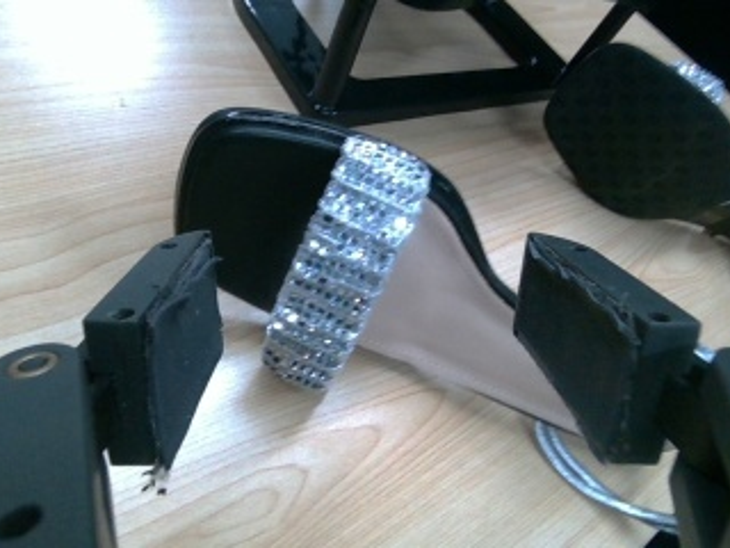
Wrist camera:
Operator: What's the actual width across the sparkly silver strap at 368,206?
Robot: 2.8cm
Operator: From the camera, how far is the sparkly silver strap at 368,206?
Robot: 15.2cm
